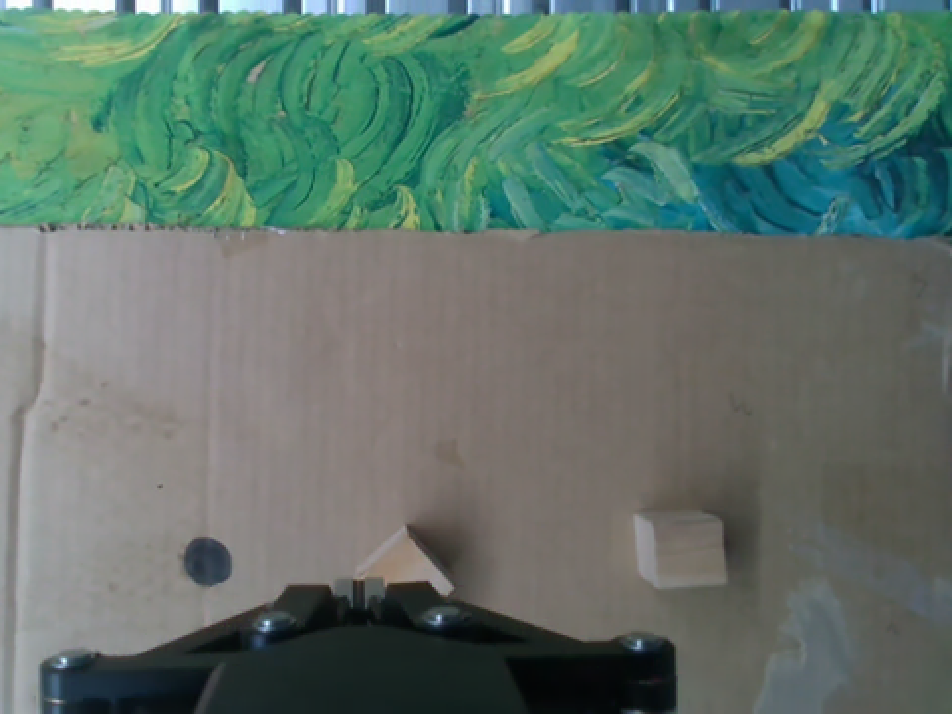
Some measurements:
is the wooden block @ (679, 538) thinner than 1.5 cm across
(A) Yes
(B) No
(B) No
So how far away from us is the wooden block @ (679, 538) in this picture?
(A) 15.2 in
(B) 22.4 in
(A) 15.2 in
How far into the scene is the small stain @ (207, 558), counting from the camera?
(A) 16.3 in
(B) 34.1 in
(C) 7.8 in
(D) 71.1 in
(A) 16.3 in
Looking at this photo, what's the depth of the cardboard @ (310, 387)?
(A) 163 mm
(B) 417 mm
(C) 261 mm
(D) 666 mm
(B) 417 mm
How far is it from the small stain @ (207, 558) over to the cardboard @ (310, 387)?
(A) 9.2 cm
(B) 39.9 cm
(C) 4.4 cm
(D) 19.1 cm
(A) 9.2 cm
